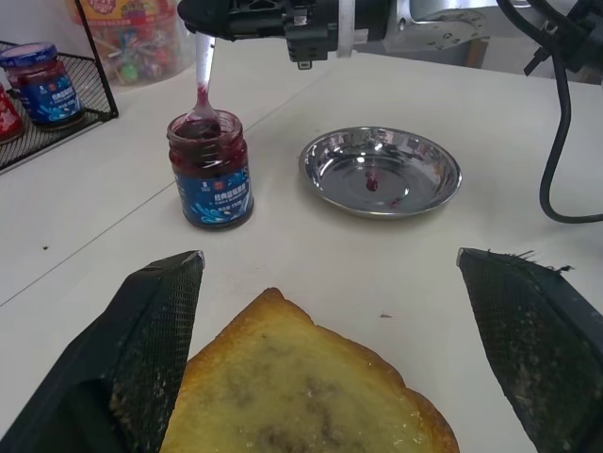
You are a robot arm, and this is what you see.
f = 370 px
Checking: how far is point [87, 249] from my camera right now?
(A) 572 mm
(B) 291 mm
(B)
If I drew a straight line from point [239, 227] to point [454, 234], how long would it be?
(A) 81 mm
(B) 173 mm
(B)
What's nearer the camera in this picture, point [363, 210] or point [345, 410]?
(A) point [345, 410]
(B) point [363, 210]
(A)
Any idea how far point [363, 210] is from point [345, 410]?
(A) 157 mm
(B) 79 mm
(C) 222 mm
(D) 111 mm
(A)
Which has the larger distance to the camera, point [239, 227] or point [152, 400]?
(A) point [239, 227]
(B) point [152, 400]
(A)
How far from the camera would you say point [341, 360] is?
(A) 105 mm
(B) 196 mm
(B)
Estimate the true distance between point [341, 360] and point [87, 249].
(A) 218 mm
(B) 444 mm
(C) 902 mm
(A)
